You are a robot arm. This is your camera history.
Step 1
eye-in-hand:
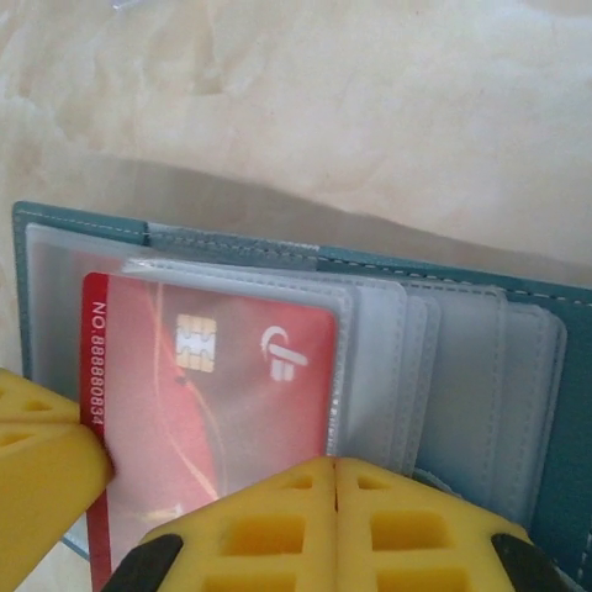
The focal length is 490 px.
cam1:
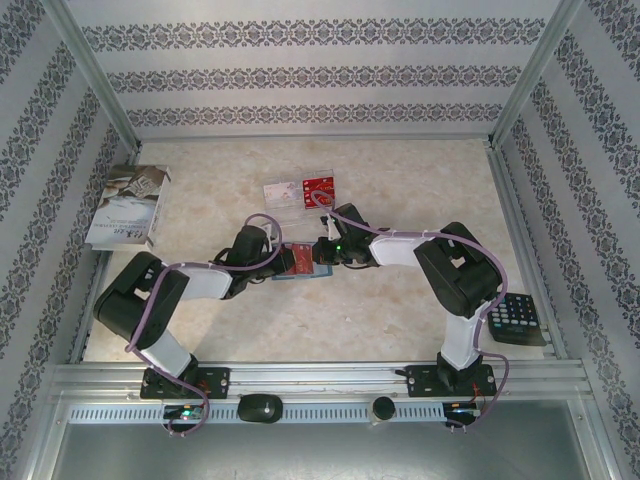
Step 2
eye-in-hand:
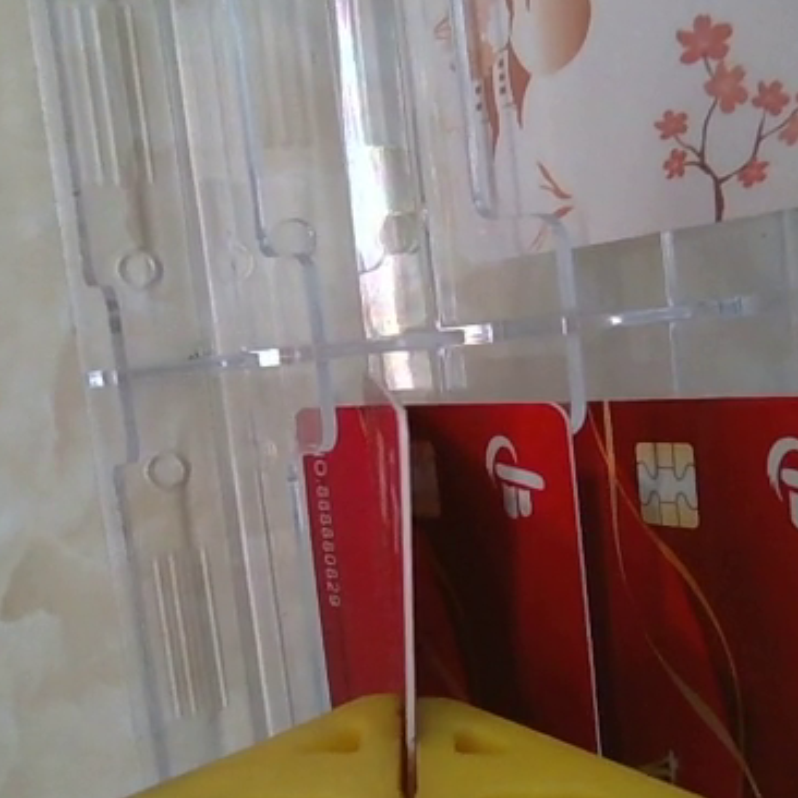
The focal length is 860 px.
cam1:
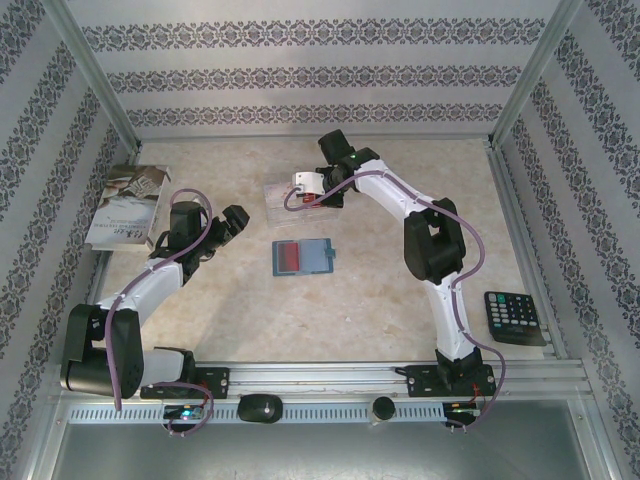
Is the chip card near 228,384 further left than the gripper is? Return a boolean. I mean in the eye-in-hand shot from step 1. true
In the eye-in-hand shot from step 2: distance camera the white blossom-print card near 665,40 about 9.9 centimetres
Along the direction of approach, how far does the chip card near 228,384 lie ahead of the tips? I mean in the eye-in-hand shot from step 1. about 0.9 centimetres
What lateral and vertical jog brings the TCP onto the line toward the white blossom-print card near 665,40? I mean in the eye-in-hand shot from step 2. right: 3.0 centimetres, then up: 6.9 centimetres
